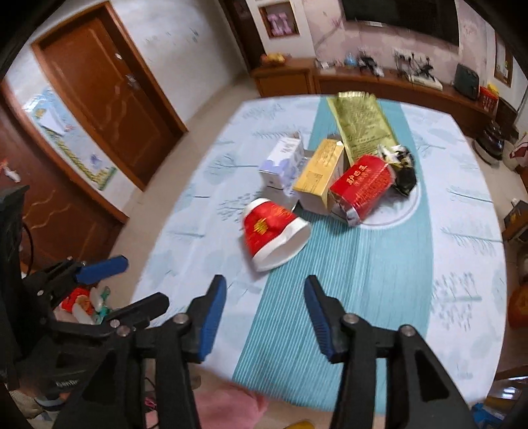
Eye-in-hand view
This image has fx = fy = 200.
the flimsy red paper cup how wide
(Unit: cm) 8.2 centimetres
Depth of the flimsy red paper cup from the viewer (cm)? 24.7 centimetres
